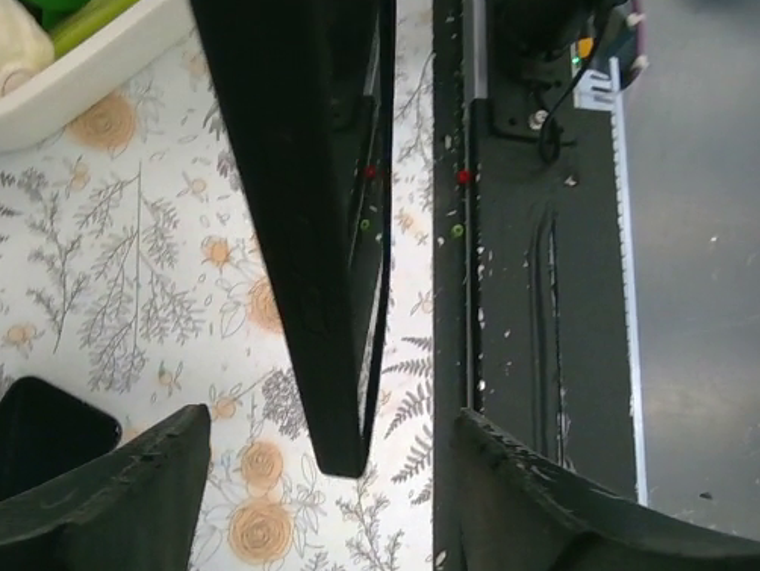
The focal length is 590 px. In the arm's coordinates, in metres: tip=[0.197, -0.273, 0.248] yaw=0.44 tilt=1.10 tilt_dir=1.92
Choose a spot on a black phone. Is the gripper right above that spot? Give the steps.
Black phone: pixel (41, 432)
Going straight down, the gripper lands at: (327, 422)
Error right in the picture ~ -0.131 m
Error up in the picture ~ 0.011 m
Picture right, in the arm's axes = (cos(yaw), sin(yaw)) = (cos(0.44), sin(0.44)) = (0.905, 0.426)
Picture up, in the arm's axes = (-sin(yaw), cos(yaw)) = (-0.426, 0.905)
Move = error right * picture right + error up * picture up = -0.131 * (0.905, 0.426) + 0.011 * (-0.426, 0.905) = (-0.123, -0.046) m
New position = tip + move = (0.197, -0.273) + (-0.123, -0.046) = (0.074, -0.319) m
Length of the move = sqrt((-0.123)**2 + (-0.046)**2) = 0.131 m
Lined up (within 0.02 m)? 0.131 >= 0.02, so no
